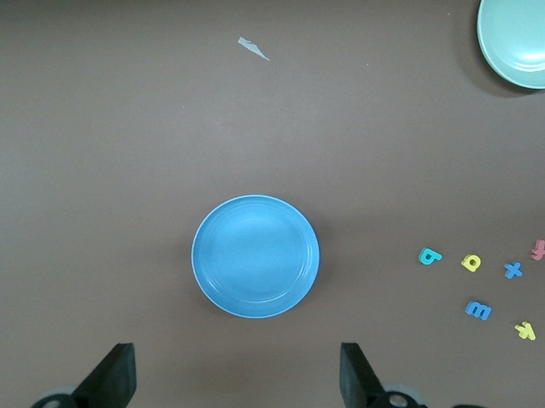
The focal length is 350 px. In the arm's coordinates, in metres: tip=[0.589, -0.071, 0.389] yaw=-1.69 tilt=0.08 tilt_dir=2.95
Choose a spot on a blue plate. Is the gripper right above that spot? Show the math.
Blue plate: at (255, 256)
Spot straight below the gripper: (255, 216)
Error right in the picture ≈ -0.001 m
Error up in the picture ≈ -0.064 m
Picture right, in the arm's axes = (cos(yaw), sin(yaw)) = (cos(-1.69), sin(-1.69)) = (-0.119, -0.993)
Picture up, in the arm's axes = (-sin(yaw), cos(yaw)) = (0.993, -0.119)
Move = error right · picture right + error up · picture up = -0.001 · (-0.119, -0.993) + (-0.064) · (0.993, -0.119) = (-0.063, 0.009) m
Goal = tip + move = (0.589, -0.071) + (-0.063, 0.009) = (0.526, -0.062) m
Length of the move = √((-0.063)² + 0.009²) = 0.064 m
Lined up (within 0.02 m)? 0.064 ≥ 0.02, so no
